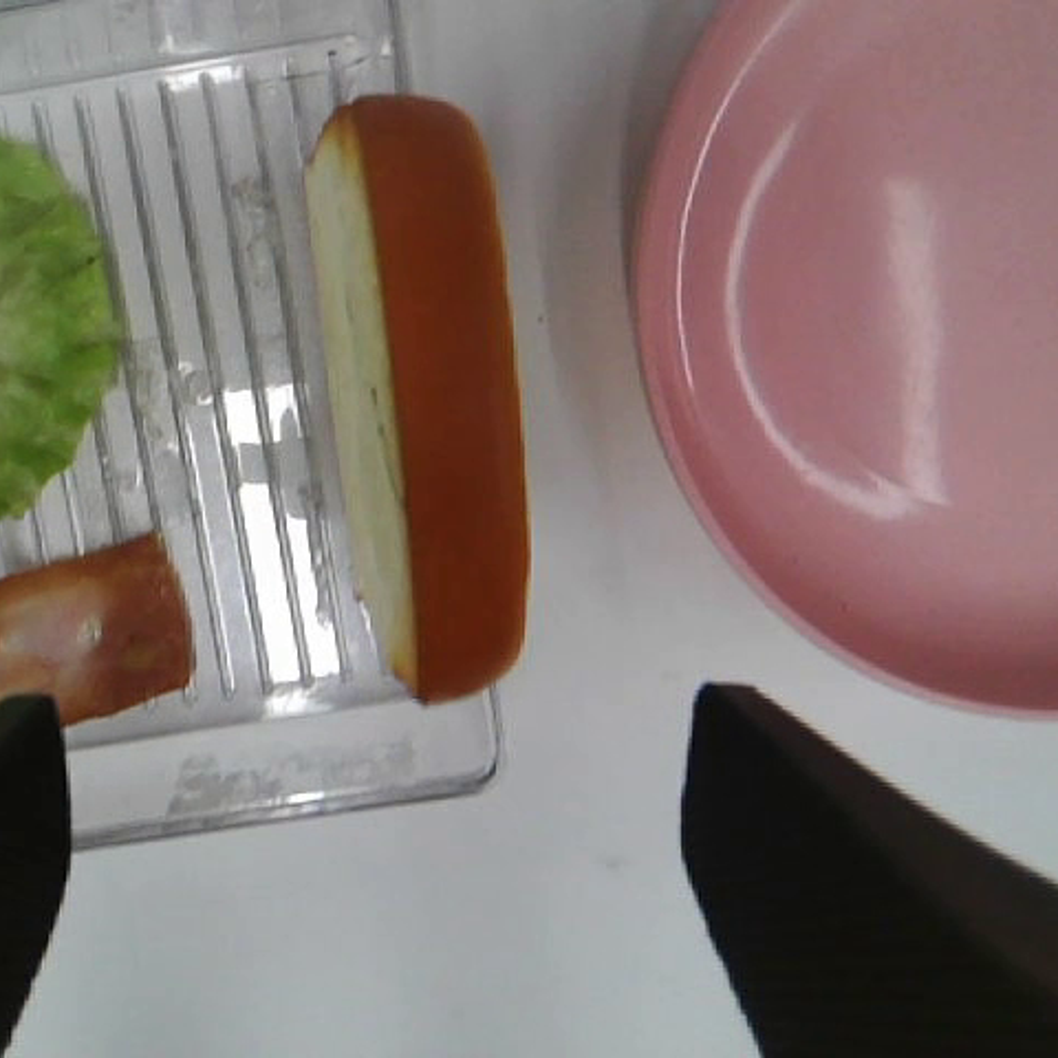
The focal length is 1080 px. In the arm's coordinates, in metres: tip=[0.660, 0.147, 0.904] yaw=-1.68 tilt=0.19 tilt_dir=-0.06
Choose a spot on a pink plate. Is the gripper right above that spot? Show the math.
Pink plate: pixel (858, 243)
Where the gripper would land: (369, 624)
Error right in the image ≈ 0.122 m
Error up in the image ≈ 0.067 m
Image right, in the arm's axes = (cos(yaw), sin(yaw)) = (cos(-1.68), sin(-1.68)) = (-0.109, -0.994)
Image up, in the arm's axes = (-sin(yaw), cos(yaw)) = (0.994, -0.109)
Move = error right * image right + error up * image up = 0.122 * (-0.109, -0.994) + 0.067 * (0.994, -0.109) = (0.053, -0.129) m
New position = tip + move = (0.660, 0.147) + (0.053, -0.129) = (0.713, 0.018) m
Distance to move = sqrt(0.053^2 + (-0.129)^2) = 0.139 m
Lined up (within 0.02 m)? 0.139 >= 0.02, so no
